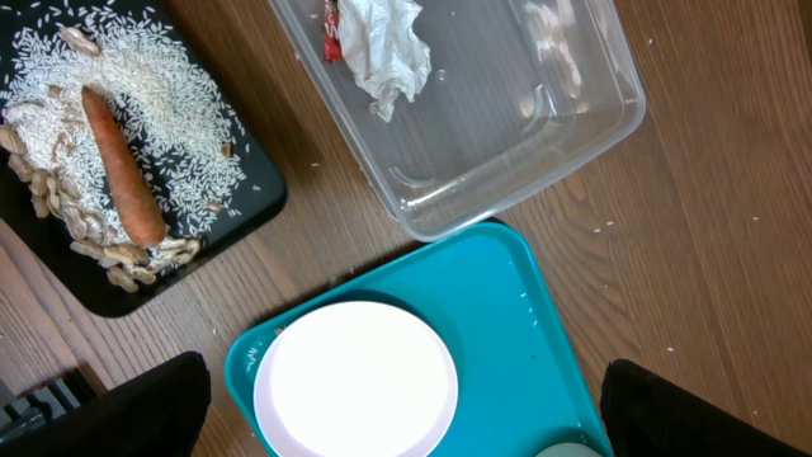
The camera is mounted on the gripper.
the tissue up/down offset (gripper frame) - 5.2 centimeters up.
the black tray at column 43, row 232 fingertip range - 35.7 centimeters.
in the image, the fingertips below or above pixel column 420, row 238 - Below.
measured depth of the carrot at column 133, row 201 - 31.8 centimeters.
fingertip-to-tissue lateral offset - 1.4 centimeters left.
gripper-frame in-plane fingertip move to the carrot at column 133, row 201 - 21.2 centimeters left, 4.8 centimeters down.
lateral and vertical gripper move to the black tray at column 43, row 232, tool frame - 28.0 centimeters left, 6.8 centimeters down.
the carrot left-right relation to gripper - Left.
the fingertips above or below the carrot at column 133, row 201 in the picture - Below.
